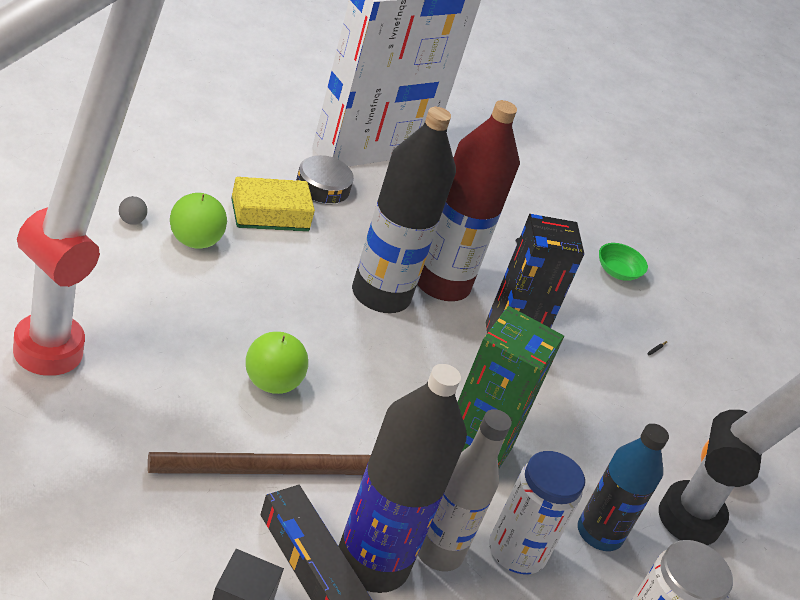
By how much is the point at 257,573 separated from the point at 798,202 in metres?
1.36

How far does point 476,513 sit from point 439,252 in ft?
1.60

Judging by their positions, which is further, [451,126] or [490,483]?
[451,126]

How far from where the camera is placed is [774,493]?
5.626 ft

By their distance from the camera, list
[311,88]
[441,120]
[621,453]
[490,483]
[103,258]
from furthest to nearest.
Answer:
[311,88] > [103,258] > [441,120] > [621,453] > [490,483]

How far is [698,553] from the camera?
145.5 centimetres

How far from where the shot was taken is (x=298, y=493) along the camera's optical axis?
4.789 feet

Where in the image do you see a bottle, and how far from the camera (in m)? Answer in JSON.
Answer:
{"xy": [406, 216], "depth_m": 1.675}

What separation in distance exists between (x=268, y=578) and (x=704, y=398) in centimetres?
76.5

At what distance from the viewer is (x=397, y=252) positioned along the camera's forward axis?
5.625 feet

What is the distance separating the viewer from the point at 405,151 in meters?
1.64

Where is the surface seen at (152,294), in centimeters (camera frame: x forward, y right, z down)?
(169.8, -33.0, -0.7)

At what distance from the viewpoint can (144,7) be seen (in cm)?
129.5

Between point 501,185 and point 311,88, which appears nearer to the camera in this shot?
point 501,185

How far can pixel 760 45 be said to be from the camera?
8.953ft

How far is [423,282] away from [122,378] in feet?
1.56

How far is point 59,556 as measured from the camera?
136.5 cm

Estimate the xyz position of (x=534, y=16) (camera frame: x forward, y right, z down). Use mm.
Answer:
(2566, 271, -572)
